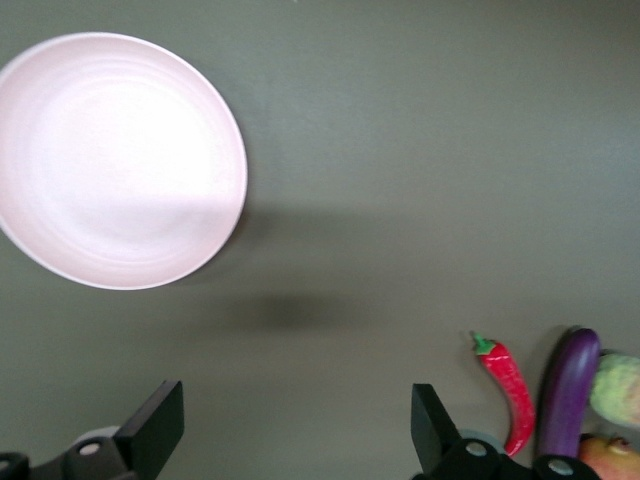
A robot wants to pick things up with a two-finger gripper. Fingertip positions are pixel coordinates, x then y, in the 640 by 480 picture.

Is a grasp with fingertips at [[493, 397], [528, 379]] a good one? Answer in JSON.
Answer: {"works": true}

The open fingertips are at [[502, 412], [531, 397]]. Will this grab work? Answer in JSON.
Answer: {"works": true}

